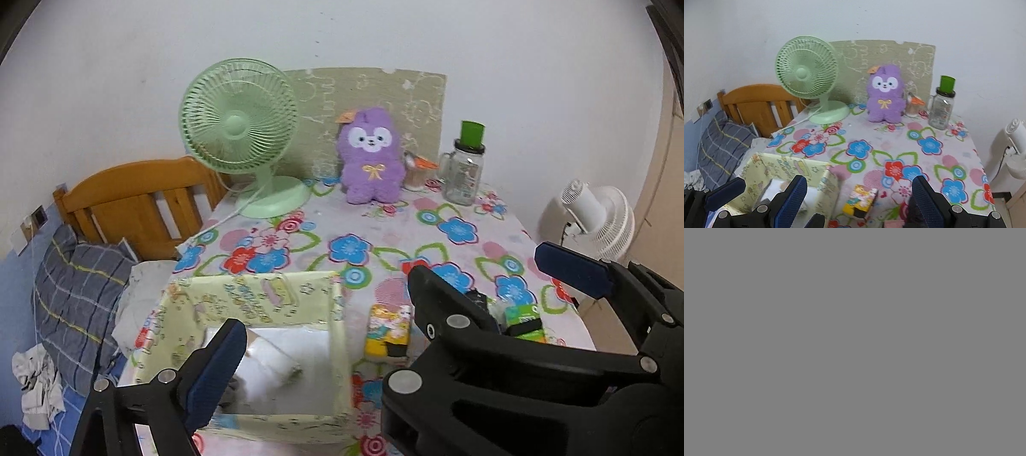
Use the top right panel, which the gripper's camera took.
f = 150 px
Tell me the distance from the viewpoint to the purple plush toy at pixel <885, 93>. I need it in cm. Just the number.
51.9
Would you mind estimating how wide the purple plush toy at pixel <885, 93> is? I need it in cm. Just the number.
13.4
